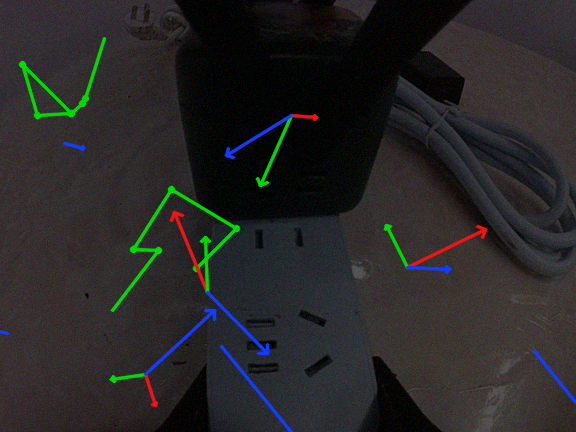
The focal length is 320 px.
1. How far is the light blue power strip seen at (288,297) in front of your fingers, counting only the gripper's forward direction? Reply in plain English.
The light blue power strip seen at (288,297): 0.007 m.
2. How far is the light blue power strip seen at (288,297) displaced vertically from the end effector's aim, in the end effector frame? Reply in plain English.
Shift 0.028 m up to line up.
